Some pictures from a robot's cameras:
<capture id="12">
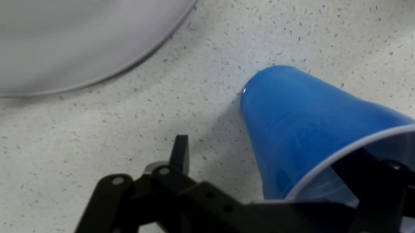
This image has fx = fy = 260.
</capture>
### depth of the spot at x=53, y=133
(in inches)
7.6 inches

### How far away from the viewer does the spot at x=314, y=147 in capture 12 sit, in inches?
4.3 inches

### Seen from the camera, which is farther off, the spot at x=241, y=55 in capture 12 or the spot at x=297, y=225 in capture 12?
the spot at x=241, y=55 in capture 12

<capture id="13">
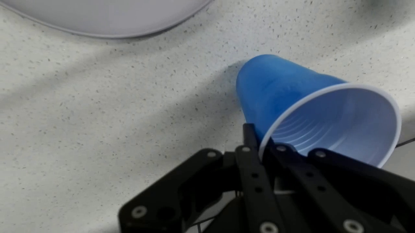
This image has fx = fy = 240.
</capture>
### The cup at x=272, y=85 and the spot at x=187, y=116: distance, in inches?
5.9 inches

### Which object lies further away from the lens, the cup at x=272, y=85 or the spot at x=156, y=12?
the spot at x=156, y=12

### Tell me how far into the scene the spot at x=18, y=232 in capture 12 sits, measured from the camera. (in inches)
9.2 inches

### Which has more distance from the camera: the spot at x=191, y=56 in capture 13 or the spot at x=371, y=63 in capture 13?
the spot at x=371, y=63 in capture 13

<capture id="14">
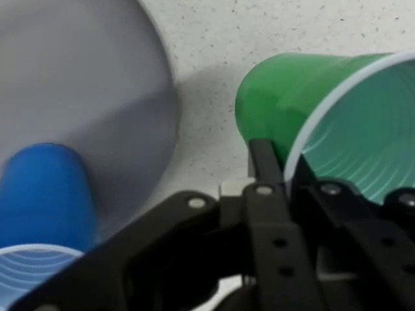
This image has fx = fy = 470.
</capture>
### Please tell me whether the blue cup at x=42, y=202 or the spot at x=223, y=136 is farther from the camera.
the spot at x=223, y=136

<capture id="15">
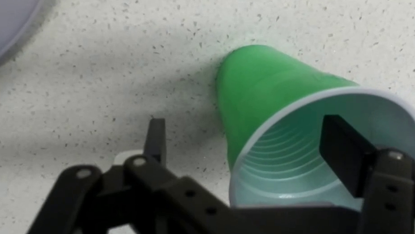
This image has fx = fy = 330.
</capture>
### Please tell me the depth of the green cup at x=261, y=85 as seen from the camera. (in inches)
6.6 inches

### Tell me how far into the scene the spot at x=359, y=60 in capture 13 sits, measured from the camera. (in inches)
11.5 inches

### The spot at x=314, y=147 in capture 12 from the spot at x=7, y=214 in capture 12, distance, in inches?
9.8 inches

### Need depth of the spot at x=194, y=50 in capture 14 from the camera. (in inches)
12.8 inches

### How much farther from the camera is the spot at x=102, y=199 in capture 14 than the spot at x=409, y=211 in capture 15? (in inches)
10.8 inches

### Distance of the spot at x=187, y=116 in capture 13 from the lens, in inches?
11.5 inches

